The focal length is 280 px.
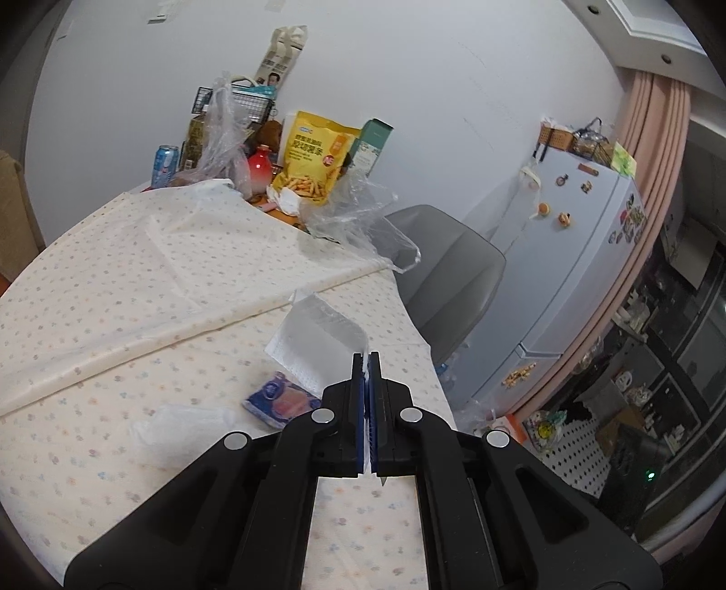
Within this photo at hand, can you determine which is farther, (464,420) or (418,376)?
(464,420)

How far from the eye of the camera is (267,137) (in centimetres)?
80.1

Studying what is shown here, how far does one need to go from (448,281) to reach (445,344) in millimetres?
199

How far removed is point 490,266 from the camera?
746 mm

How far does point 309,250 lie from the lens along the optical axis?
0.581 meters

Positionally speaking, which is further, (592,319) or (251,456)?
(592,319)

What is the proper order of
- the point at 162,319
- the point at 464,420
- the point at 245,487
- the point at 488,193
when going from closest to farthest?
the point at 245,487, the point at 162,319, the point at 464,420, the point at 488,193

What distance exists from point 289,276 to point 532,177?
1.160 m

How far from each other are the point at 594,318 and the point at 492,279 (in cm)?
88.2

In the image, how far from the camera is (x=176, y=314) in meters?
0.284

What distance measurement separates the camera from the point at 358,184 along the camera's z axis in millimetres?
499

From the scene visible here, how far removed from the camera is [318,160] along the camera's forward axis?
752 millimetres

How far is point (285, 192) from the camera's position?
75.9 cm

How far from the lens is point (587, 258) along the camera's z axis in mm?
800

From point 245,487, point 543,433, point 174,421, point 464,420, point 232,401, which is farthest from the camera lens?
point 543,433

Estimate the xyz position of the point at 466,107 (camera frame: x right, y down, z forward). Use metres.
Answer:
(0.432, -0.765, 0.924)

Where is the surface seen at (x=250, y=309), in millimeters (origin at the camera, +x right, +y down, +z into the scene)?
(-147, 24, 345)

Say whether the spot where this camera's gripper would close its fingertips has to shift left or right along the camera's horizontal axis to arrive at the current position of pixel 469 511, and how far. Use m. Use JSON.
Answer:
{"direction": "right", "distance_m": 0.022}

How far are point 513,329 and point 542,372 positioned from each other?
394 mm

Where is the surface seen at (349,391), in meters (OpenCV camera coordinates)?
(-0.005, 0.036, 0.094)

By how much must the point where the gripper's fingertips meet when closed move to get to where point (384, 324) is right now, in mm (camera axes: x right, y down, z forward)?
(37, 23, 344)

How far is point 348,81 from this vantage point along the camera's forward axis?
807 mm

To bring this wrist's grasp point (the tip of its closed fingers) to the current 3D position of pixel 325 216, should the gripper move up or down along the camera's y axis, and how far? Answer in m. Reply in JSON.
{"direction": "up", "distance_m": 0.169}

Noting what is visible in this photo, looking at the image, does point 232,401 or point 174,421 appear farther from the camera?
point 232,401

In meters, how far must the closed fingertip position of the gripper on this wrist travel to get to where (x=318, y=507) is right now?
0.169

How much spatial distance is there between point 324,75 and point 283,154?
1.162 ft

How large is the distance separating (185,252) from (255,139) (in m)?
0.595
